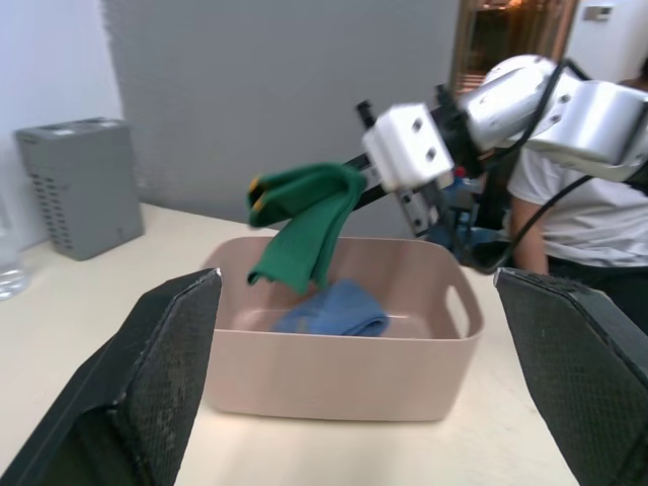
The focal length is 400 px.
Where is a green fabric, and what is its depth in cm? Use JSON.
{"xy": [316, 196], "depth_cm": 31.5}
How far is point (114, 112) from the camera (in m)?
0.725
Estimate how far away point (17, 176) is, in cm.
59.3
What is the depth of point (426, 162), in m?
0.248
